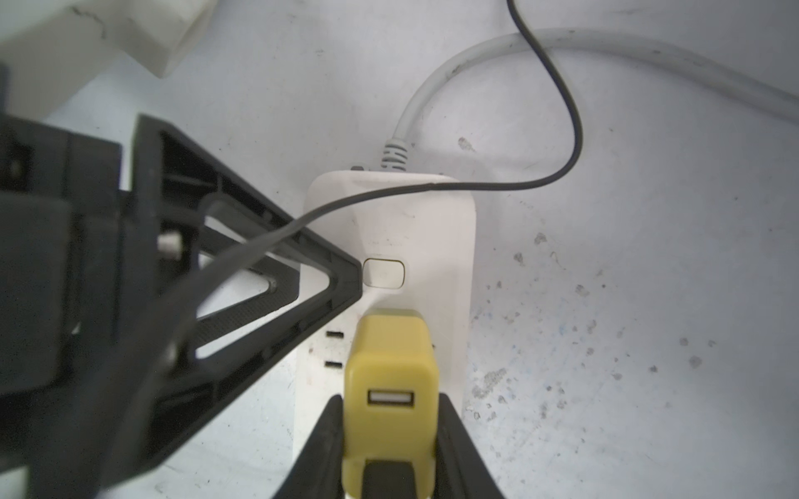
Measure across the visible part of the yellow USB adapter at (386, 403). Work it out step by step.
True span ~ 2.5 cm
Edges: (343, 403), (437, 405)
Span in the image = sqrt((437 - 343)**2 + (405 - 403)**2) = 94 px
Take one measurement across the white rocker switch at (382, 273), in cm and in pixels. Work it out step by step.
True span ~ 1.8 cm
Edges: (362, 271), (405, 276)
Span in the image = sqrt((405 - 362)**2 + (276 - 271)**2) = 43 px
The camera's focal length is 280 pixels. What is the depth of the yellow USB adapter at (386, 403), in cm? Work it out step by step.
Depth = focal length * true span / span in the image = 280 * 2.5 / 94 = 7.4 cm
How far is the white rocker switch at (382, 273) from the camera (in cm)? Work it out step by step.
Depth = focal length * true span / span in the image = 280 * 1.8 / 43 = 11.7 cm
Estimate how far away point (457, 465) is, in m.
0.064
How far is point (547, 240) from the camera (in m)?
0.138
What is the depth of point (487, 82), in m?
0.137
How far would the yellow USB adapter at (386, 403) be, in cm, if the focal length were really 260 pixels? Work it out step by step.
Depth = focal length * true span / span in the image = 260 * 2.5 / 94 = 6.9 cm
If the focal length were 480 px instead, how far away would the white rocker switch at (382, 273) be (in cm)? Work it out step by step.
Depth = focal length * true span / span in the image = 480 * 1.8 / 43 = 20.1 cm
